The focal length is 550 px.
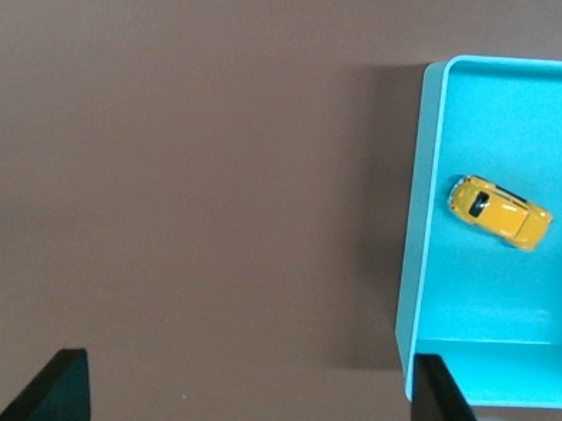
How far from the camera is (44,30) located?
0.52 m

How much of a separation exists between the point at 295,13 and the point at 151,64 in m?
0.15

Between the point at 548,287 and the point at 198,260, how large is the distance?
1.237 feet

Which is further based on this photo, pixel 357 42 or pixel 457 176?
pixel 457 176

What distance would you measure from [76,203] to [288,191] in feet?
0.72

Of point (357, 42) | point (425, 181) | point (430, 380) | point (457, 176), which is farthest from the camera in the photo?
point (457, 176)

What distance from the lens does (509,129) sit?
21.62 inches

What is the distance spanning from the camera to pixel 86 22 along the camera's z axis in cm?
51.8

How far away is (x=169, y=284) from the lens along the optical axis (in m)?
0.60

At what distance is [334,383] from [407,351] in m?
0.13

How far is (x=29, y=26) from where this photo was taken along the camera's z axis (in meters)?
0.52

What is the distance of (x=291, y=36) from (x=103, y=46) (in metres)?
0.18

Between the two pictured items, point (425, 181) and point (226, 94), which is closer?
point (425, 181)

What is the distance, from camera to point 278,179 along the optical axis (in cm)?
56.4

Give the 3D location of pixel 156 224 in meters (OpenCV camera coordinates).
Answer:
(-0.129, 0.014, 0.578)

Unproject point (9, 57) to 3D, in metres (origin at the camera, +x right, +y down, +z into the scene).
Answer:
(-0.264, -0.148, 0.528)

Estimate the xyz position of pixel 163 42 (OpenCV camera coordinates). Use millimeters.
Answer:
(-114, -163, 524)

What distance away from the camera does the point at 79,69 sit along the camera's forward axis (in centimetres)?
53.1

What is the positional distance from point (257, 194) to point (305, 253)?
81 millimetres

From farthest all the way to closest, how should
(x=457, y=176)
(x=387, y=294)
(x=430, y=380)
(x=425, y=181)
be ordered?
1. (x=387, y=294)
2. (x=457, y=176)
3. (x=425, y=181)
4. (x=430, y=380)

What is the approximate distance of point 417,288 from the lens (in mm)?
496

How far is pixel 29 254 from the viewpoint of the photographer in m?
0.59

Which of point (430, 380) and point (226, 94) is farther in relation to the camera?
point (226, 94)
